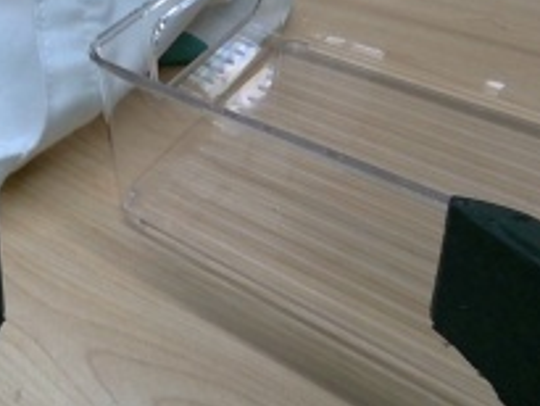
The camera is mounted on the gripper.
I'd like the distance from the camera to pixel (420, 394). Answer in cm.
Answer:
Depth: 19.1 cm.
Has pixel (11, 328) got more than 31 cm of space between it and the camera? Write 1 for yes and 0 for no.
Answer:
0
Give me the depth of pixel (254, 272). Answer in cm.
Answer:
About 21.6 cm.
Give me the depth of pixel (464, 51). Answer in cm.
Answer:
That's 32.7 cm.
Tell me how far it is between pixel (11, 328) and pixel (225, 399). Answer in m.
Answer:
Roughly 0.078 m in a straight line.
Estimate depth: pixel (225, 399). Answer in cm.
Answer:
Maybe 18.3 cm.
